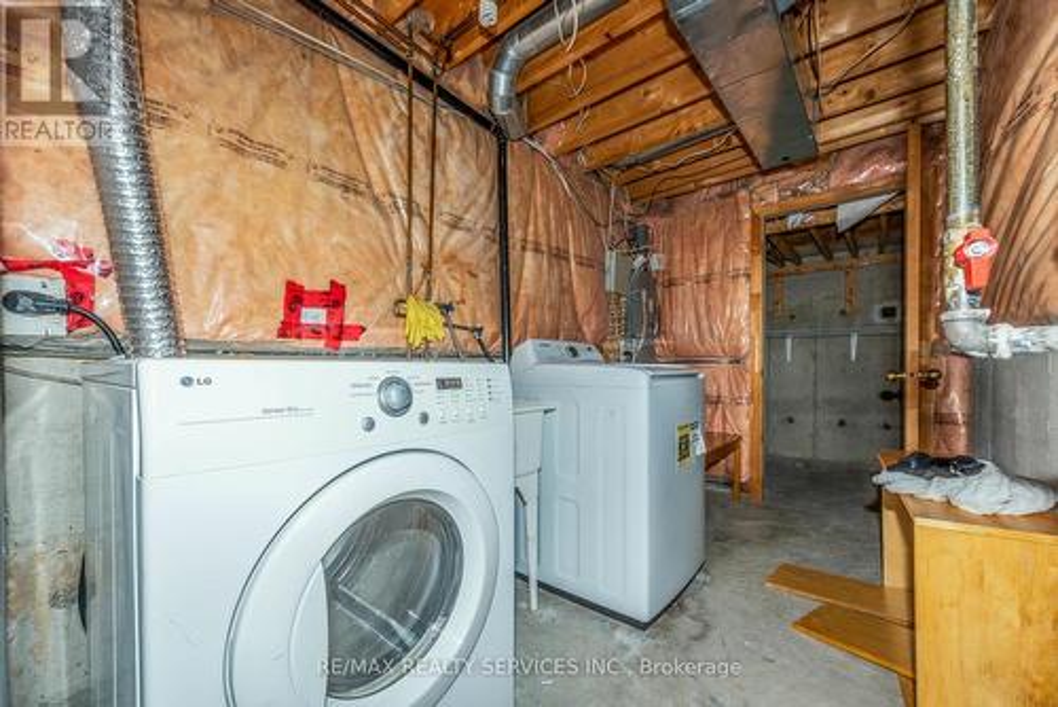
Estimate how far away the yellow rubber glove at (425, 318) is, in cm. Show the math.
Opposite edges: (418, 296), (418, 349)
Actual span ≈ 21.4 cm
Span in the image = 349 - 296 = 53 px
Focal length ≈ 440 px
Depth = focal length × actual span / span in the image = 440 × 21.4 / 53 = 177.7 cm
